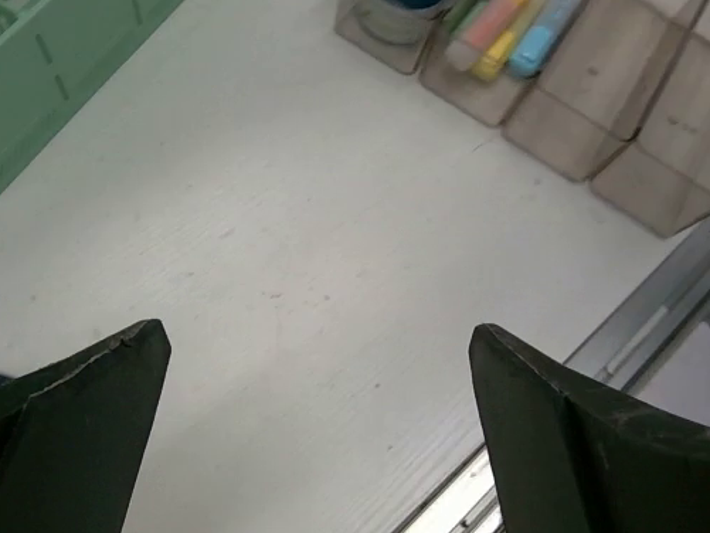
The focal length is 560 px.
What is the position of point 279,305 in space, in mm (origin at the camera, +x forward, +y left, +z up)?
(359, 49, -25)

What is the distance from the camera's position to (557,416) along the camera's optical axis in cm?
9.1

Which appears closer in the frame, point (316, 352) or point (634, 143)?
point (316, 352)

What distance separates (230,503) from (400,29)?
355 millimetres

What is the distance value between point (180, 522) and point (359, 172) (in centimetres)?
25.4

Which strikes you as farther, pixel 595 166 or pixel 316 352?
pixel 595 166

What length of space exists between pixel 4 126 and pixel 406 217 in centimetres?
26.1

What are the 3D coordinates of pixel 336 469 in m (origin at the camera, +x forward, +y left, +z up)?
(0.329, 0.011, -0.121)

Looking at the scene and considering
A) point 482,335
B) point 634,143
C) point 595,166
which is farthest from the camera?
point 595,166

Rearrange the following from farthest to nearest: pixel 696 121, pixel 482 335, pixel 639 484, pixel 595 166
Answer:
pixel 696 121, pixel 595 166, pixel 482 335, pixel 639 484

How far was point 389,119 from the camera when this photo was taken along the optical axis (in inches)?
16.77

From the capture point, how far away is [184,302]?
0.35 m

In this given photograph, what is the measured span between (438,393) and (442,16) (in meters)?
0.27

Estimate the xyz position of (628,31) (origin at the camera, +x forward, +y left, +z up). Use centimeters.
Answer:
(50.5, -24.5, 21.0)

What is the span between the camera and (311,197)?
39.0 cm

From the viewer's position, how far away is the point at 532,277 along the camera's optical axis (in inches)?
15.71

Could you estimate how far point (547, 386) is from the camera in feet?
0.32

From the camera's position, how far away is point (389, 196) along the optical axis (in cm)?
40.2

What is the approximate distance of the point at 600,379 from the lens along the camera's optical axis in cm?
38.5

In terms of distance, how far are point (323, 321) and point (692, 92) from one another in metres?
0.39

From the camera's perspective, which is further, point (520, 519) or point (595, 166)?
point (595, 166)

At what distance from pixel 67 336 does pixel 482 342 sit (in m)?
0.28

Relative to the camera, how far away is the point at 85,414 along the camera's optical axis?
10.3 centimetres
